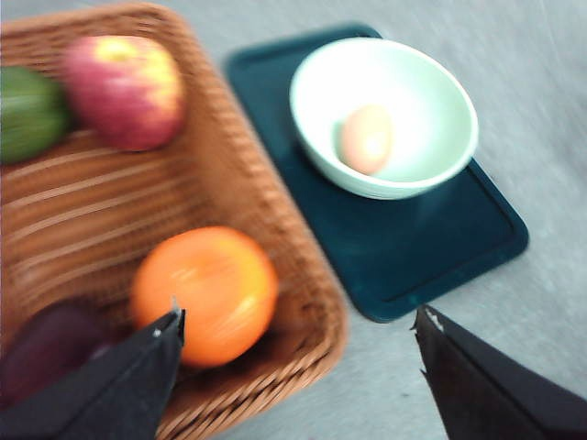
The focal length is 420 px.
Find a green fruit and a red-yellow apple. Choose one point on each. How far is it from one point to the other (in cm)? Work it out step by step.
Green fruit: at (27, 112), depth ≈ 26.6 cm
Red-yellow apple: at (124, 90), depth ≈ 25.9 cm
Gap in the image plane ≈ 6.6 cm
Depth gap = 26.6 - 25.9 = 0.7 cm
Distance = sqrt(gap in the image plane^2 + depth gap^2) = sqrt(6.6^2 + 0.7^2) = 6.6 cm
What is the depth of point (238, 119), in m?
0.279
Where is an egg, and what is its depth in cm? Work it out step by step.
Position in the image: (367, 137)
Edges: (338, 139), (393, 139)
Apparent size = 393 - 338 = 55 px
True size ≈ 4.5 cm
Distance from the camera = focal length * true size / apparent size = 420 * 4.5 / 55 = 34.4 cm
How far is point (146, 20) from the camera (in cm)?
31.3
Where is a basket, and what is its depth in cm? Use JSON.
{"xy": [230, 183], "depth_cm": 28.3}
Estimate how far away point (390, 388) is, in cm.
27.8
